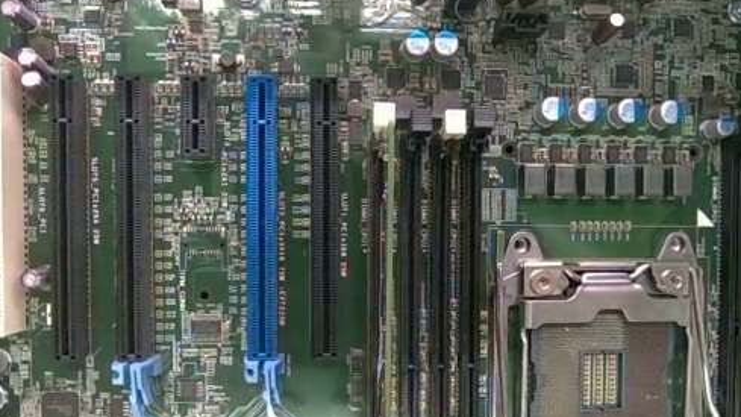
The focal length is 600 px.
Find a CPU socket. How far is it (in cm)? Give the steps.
Pixel: (602, 404)
Edges: (494, 375), (710, 377)
Size in pixels = sqrt((710 - 494)^2 + (377 - 375)^2) = 216 px
Physical size: about 7.6 cm
Distance = focal length * physical size / size in pixels = 600 * 7.6 / 216 = 21.1 cm
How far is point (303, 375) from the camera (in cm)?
20.0
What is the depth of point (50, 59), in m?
0.19
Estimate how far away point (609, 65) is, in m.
0.20
